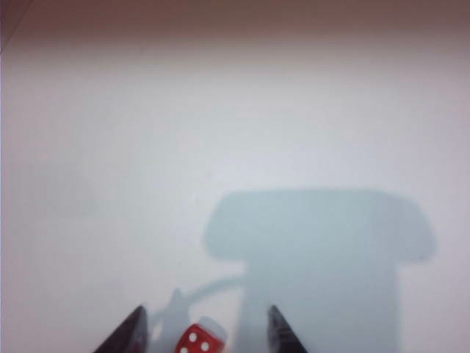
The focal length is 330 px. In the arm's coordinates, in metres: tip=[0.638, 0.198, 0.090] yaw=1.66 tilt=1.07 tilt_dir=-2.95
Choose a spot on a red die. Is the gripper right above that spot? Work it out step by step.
Red die: at (199, 340)
Where the gripper would land: (231, 319)
Error right in the image ≈ -0.009 m
Error up in the image ≈ -0.008 m
Image right, in the arm's axes = (cos(yaw), sin(yaw)) = (cos(1.66), sin(1.66)) = (-0.089, 0.996)
Image up, in the arm's axes = (-sin(yaw), cos(yaw)) = (-0.996, -0.089)
Move = error right × image right + error up × image up = -0.009 × (-0.089, 0.996) + (-0.008) × (-0.996, -0.089) = (0.009, -0.008) m
Goal = tip + move = (0.638, 0.198) + (0.009, -0.008) = (0.647, 0.190) m
Length of the move = √(0.009² + (-0.008)²) = 0.012 m
Lined up (within 0.02 m)? 0.012 < 0.02, so yes
